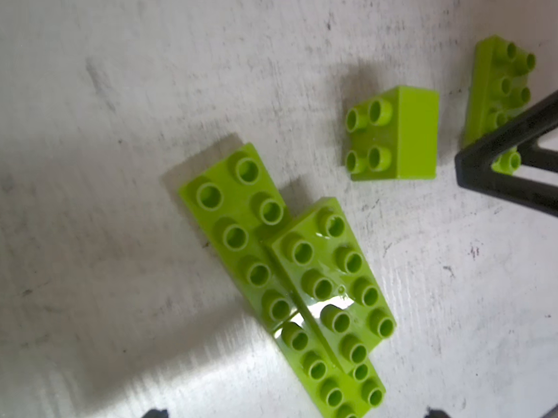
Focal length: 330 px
From the camera, how far is the spot at (269, 228)?
A. 12.7 cm B. 2.6 cm C. 5.8 cm

A

Of the spot at (140, 71) and the spot at (470, 200), which one is farther from the camera?
A. the spot at (140, 71) B. the spot at (470, 200)

B

Please estimate how far the spot at (194, 22) lies from the spot at (393, 410).
A. 61.1 cm B. 28.0 cm C. 41.4 cm D. 19.0 cm

D

please estimate depth for the spot at (291, 269)
A. 3.2 cm B. 23.7 cm C. 12.1 cm D. 6.2 cm

C

Compute the depth of the spot at (393, 410) in camera coordinates.
A. 10.6 cm B. 25.8 cm C. 16.6 cm

C

How far is the spot at (121, 134) from where the picture was taken?
A. 11.7 cm B. 36.6 cm C. 64.7 cm D. 20.7 cm

A

